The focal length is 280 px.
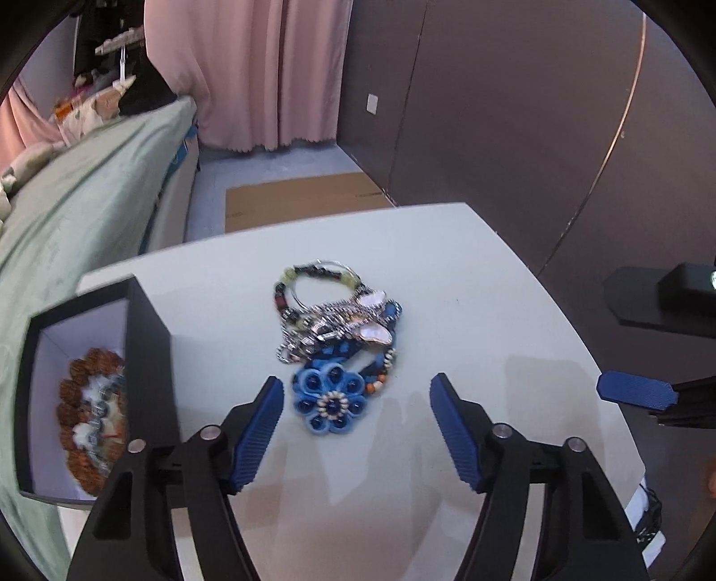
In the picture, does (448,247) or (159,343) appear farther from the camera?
(448,247)

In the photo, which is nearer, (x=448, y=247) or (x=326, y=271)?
(x=326, y=271)

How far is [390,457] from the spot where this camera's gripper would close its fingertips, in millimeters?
51

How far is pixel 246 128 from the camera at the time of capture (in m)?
1.17

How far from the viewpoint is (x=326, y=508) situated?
0.363ft

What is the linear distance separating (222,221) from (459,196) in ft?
2.85

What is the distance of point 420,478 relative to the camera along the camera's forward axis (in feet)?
0.41

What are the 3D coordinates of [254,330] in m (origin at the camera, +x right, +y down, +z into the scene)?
(-0.068, 0.016, 0.171)

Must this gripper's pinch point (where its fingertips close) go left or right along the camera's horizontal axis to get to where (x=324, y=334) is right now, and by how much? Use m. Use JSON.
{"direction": "left", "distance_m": 0.019}

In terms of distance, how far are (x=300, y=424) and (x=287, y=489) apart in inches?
1.49

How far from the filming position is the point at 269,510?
0.345 feet

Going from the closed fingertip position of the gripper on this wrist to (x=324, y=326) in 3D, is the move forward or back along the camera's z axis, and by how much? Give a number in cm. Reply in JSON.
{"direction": "forward", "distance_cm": 3.2}

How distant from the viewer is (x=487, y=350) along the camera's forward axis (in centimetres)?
18.0

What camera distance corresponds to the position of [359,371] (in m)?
0.15

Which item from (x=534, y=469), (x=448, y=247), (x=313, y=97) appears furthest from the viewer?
(x=313, y=97)

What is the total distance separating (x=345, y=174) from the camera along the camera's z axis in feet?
4.14

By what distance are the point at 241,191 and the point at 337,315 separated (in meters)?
1.18

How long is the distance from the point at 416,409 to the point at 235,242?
0.20 metres

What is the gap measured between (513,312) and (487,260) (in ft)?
0.20

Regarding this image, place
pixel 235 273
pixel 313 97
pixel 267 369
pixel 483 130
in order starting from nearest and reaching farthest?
pixel 267 369, pixel 235 273, pixel 483 130, pixel 313 97

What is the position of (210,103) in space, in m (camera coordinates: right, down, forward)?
(-0.772, -1.060, 0.995)

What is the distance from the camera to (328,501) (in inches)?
4.46

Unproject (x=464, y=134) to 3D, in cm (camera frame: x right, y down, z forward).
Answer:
(30.8, -49.7, 64.2)

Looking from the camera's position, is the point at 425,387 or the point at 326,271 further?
the point at 326,271

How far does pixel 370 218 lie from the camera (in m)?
0.26

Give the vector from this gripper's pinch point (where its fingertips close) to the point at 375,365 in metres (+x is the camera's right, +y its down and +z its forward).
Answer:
(0.010, 0.000, 0.025)

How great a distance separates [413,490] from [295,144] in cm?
179.4
